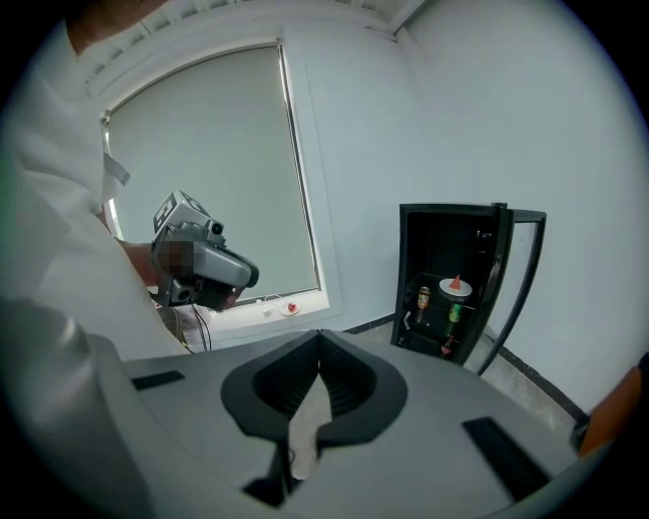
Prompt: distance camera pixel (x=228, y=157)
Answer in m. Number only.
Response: 0.790

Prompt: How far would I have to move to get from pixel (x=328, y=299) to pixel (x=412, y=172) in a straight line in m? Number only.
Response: 1.144

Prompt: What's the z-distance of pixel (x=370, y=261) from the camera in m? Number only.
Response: 1.105

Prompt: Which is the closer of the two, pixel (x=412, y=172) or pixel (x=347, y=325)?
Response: pixel (x=412, y=172)

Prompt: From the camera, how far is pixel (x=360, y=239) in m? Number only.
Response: 1.033

